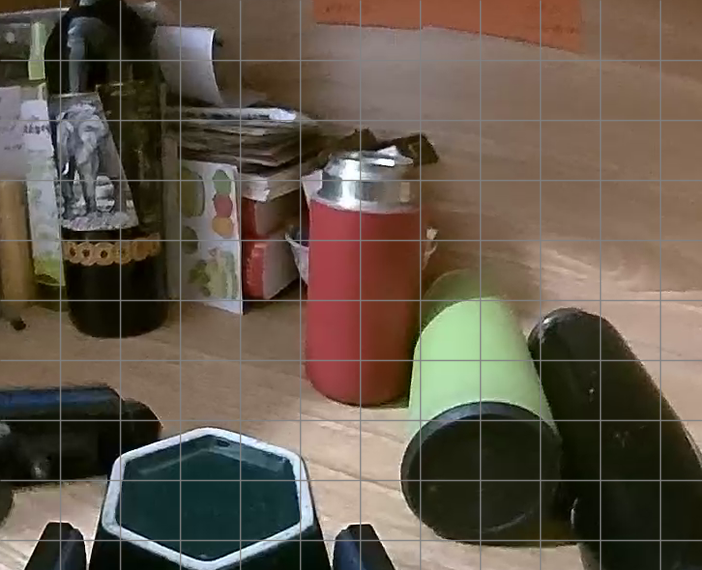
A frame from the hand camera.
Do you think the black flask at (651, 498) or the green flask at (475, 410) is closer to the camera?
black flask
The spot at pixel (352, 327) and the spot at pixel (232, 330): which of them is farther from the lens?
spot at pixel (232, 330)
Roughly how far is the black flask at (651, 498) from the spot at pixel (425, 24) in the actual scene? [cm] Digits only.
36.6
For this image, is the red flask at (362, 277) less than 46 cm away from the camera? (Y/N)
Y
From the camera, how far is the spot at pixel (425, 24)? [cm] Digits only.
42.6
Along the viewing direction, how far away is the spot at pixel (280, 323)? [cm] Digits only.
40.8
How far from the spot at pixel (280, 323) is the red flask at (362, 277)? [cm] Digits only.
13.2
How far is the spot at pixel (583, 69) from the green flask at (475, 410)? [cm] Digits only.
31.1
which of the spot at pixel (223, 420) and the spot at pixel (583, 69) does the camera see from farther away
spot at pixel (583, 69)
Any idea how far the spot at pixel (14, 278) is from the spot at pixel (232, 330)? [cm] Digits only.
17.3
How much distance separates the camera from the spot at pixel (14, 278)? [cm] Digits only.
39.5
